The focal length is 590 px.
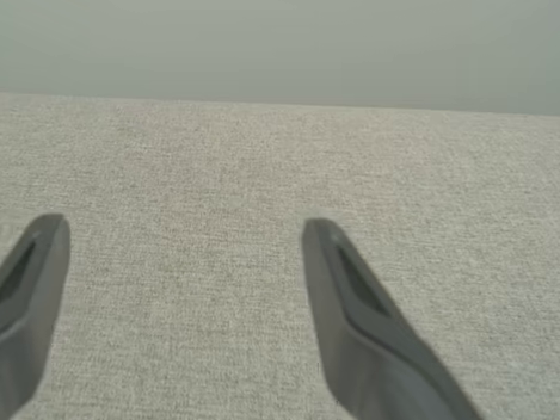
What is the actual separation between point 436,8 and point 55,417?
0.509m

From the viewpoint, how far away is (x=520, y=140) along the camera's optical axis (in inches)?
14.55

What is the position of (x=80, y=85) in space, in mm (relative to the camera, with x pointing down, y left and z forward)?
(-133, 211, 594)

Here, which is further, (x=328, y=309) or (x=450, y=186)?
(x=450, y=186)

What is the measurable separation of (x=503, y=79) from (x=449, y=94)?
5.0 cm

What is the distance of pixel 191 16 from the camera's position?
55.5cm

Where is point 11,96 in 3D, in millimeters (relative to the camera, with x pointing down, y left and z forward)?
(-76, 179, 365)

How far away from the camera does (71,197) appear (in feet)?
0.861

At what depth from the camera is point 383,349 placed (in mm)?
82

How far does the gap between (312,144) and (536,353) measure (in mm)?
155

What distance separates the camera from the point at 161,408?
185 mm

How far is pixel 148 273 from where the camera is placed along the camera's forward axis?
9.03 inches

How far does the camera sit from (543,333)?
0.238 metres

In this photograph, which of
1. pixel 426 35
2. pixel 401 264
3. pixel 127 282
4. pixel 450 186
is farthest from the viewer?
pixel 426 35

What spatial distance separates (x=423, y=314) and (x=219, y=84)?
0.420 m

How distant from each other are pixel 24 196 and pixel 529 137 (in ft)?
0.951

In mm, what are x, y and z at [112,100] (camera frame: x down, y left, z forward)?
(-72, 109, 371)

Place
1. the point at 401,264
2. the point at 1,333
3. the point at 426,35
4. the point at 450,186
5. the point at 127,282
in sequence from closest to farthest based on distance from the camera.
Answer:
the point at 1,333
the point at 127,282
the point at 401,264
the point at 450,186
the point at 426,35

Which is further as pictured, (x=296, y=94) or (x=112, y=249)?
(x=296, y=94)

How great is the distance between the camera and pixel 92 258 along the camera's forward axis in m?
0.232

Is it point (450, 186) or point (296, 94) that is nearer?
point (450, 186)

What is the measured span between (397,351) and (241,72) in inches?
21.30

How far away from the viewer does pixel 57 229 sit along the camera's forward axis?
96mm
